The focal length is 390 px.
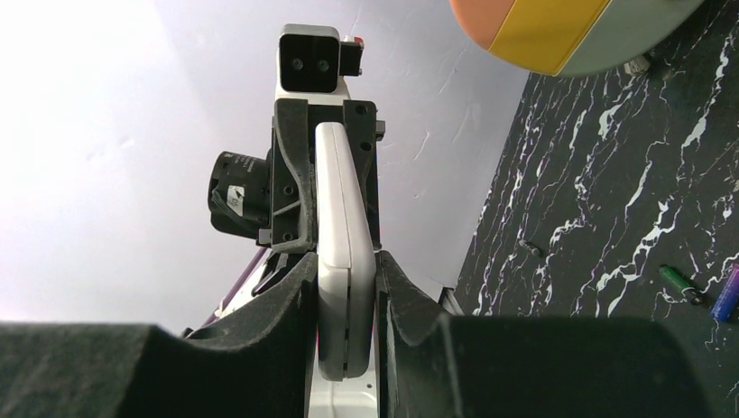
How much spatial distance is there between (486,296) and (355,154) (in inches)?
19.25

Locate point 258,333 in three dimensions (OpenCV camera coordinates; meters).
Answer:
(-0.021, 0.023, 0.072)

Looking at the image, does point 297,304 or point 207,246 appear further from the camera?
point 207,246

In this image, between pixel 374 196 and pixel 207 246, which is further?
pixel 207 246

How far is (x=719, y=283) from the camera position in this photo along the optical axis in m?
0.294

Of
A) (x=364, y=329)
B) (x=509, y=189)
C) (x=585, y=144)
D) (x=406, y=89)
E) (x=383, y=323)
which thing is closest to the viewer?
(x=383, y=323)

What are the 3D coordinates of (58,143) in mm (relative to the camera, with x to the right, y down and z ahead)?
(-561, -117, 694)

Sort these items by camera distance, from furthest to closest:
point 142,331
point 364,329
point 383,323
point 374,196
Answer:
point 374,196 > point 364,329 > point 383,323 > point 142,331

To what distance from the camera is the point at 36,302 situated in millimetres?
762

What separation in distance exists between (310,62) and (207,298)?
651 mm

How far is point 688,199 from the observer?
335 mm

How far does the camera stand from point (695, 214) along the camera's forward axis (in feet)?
1.069

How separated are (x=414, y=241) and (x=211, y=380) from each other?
2.442 feet

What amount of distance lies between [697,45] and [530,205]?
27.2cm

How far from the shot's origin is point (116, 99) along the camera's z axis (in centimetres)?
68.4

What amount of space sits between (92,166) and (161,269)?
22.7 centimetres

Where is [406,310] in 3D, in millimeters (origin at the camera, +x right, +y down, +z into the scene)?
(8, 22, 87)

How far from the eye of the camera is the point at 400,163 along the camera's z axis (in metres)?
0.744

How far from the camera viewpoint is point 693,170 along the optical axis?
339 mm

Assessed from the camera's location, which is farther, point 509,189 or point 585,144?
point 509,189

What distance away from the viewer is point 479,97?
0.724 m

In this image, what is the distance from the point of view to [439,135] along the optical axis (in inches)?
28.99

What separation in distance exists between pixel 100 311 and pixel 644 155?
941mm
